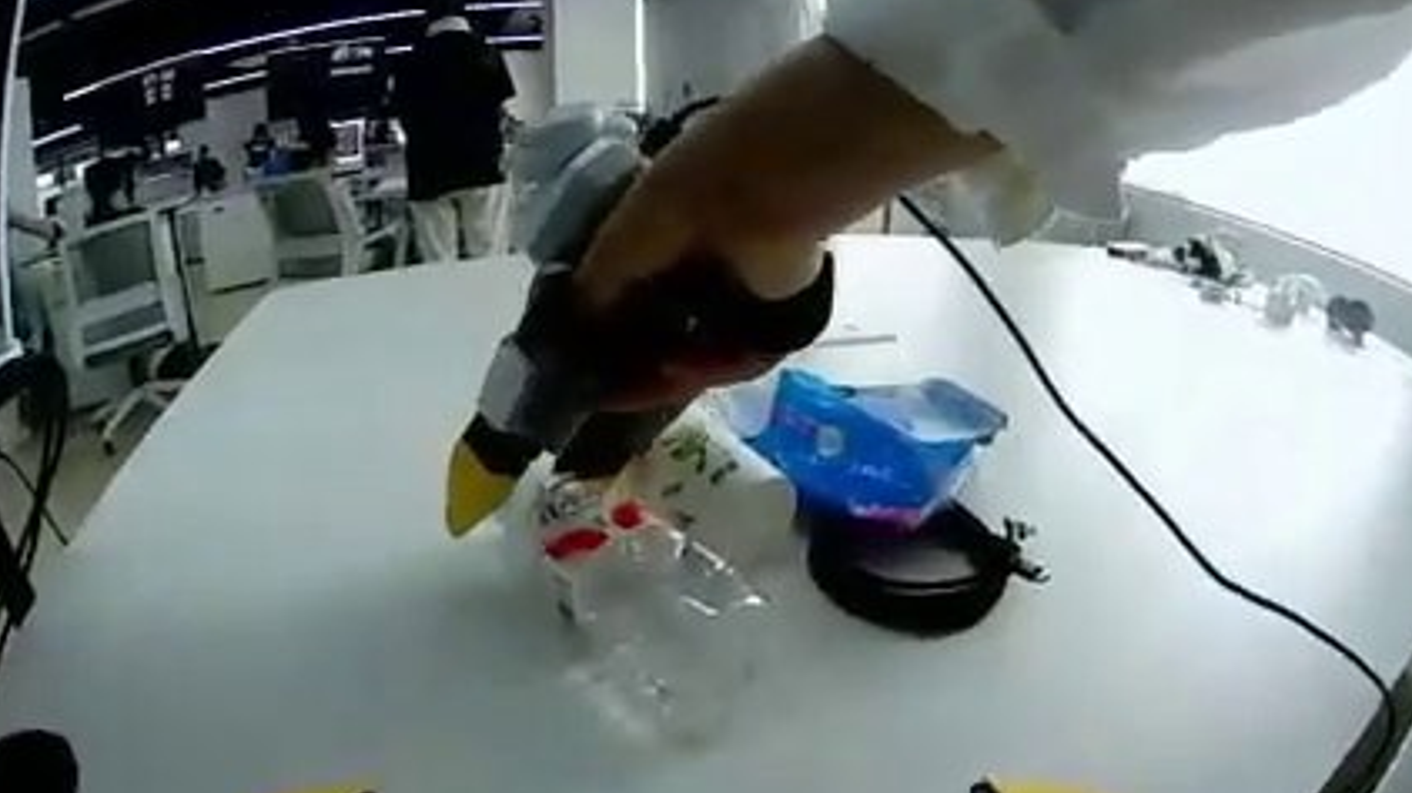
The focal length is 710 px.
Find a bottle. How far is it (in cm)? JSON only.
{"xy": [670, 624], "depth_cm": 26.6}
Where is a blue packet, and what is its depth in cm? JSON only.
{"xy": [888, 456], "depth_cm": 37.5}
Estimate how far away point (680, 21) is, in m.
5.355
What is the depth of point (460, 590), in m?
0.337
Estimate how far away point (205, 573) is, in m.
0.340
